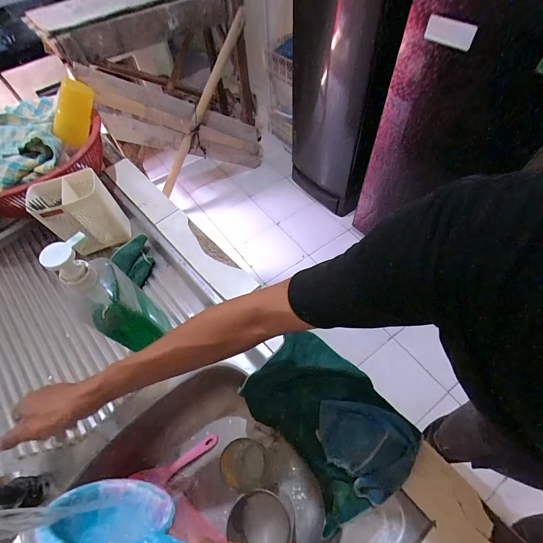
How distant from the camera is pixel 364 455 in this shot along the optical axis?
0.406 metres

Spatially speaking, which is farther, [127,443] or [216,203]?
[216,203]

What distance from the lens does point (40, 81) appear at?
1.357 m

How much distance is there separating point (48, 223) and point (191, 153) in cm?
112.5

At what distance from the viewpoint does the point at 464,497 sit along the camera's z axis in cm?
38.8

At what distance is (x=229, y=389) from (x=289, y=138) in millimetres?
1799

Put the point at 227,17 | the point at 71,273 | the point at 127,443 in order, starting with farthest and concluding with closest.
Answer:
the point at 227,17
the point at 127,443
the point at 71,273

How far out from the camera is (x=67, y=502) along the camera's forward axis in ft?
1.177

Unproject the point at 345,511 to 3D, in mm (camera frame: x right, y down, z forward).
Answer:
(101, 330, 406)

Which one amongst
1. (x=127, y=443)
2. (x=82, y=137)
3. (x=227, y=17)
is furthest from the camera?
(x=227, y=17)

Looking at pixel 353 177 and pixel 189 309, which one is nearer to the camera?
pixel 189 309

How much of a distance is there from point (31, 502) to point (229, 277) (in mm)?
444

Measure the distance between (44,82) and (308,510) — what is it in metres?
1.886

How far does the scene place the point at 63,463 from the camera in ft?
1.546

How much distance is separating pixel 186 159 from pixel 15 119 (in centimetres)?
92.8

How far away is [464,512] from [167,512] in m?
0.377

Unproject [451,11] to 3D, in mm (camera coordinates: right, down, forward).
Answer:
(486, -699, 797)

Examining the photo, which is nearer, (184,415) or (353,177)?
(184,415)

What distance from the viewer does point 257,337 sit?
0.382 m

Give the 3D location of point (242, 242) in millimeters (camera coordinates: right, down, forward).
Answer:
(-167, -164, 1678)

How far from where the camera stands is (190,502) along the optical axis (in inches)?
20.92

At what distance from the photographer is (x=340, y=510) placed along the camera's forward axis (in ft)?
1.342

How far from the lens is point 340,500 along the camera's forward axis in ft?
1.360
